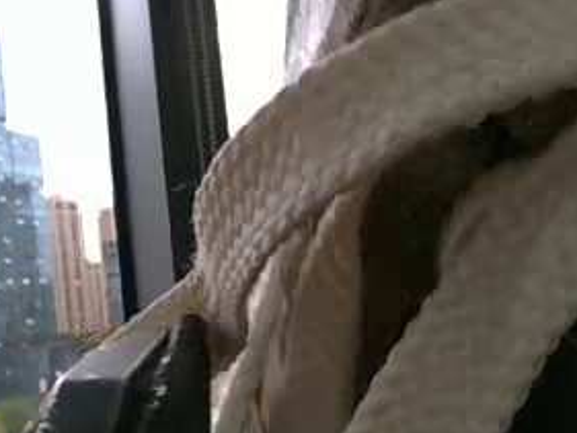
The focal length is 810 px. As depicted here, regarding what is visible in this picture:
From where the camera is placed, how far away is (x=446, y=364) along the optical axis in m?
0.082

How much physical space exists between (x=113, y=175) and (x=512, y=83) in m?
0.709

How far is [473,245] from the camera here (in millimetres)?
78

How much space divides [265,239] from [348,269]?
1.7cm

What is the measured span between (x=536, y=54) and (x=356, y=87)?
1.6cm

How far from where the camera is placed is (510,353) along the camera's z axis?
0.253ft

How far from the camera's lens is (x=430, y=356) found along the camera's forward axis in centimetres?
8.3

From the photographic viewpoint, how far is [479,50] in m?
0.076

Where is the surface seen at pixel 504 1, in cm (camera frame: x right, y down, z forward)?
(2.0, -2.0, 7.8)

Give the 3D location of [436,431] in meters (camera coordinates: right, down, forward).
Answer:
(0.015, 0.022, 0.082)

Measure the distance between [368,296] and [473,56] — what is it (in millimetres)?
33

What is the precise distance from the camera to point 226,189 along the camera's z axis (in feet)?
0.280

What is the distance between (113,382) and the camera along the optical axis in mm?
75

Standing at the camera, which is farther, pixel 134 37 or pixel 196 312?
pixel 134 37

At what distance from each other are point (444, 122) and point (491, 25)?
11 millimetres

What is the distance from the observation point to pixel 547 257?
74 millimetres

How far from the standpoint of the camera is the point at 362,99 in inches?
2.98

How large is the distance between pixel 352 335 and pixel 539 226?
0.029 metres

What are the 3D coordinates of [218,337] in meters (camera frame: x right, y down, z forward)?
(-0.008, 0.015, 0.098)
